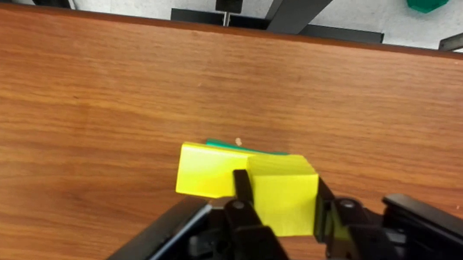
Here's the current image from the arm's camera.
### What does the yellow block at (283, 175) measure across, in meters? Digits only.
0.03

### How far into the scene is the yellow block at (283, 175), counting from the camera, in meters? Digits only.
0.14

